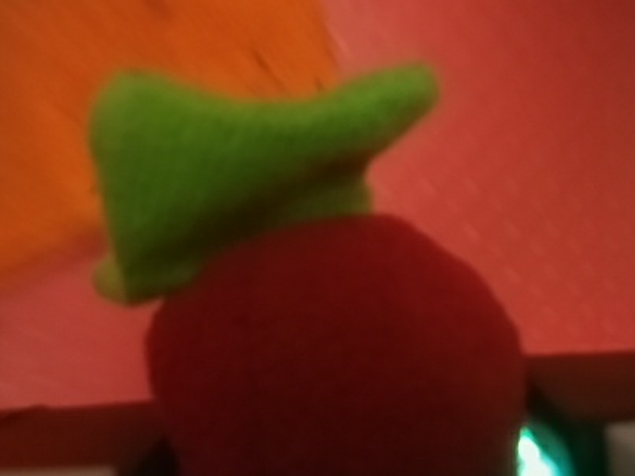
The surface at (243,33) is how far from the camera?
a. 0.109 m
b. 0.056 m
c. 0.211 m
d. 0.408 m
a

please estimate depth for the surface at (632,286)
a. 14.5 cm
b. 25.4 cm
a

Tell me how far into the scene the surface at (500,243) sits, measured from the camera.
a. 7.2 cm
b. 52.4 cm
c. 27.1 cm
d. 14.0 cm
d

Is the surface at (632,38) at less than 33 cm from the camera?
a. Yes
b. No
a

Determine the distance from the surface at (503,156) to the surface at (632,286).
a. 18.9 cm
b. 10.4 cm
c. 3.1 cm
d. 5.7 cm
d

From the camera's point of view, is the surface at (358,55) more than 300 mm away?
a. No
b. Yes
a

